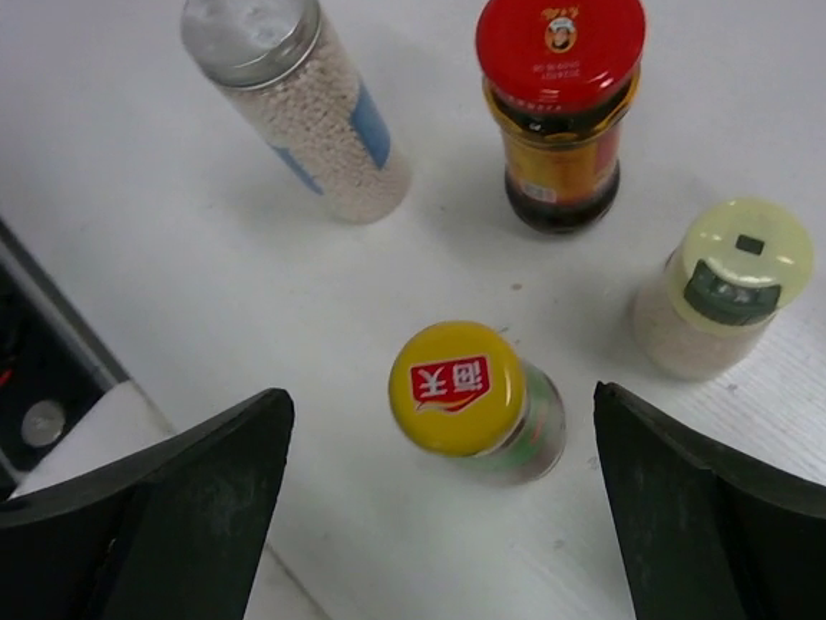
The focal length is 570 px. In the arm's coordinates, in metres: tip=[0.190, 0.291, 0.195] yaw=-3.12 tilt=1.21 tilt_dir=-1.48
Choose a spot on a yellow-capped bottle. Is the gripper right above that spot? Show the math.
Yellow-capped bottle: pixel (463, 396)
Where the gripper would land: (441, 397)
Offset right in the image ≈ 0.009 m
Offset up in the image ≈ -0.003 m
Image right, in the arm's axes = (cos(yaw), sin(yaw)) = (cos(-3.12), sin(-3.12)) = (-1.000, -0.022)
Image up, in the arm's axes = (-sin(yaw), cos(yaw)) = (0.022, -1.000)
Move = offset right * image right + offset up * image up = 0.009 * (-1.000, -0.022) + (-0.003) * (0.022, -1.000) = (-0.009, 0.003) m
New position = tip + move = (0.190, 0.291) + (-0.009, 0.003) = (0.181, 0.294) m
Distance to move = sqrt((-0.009)^2 + 0.003^2) = 0.009 m
Lined up (within 0.02 m)? 0.009 < 0.02, so yes
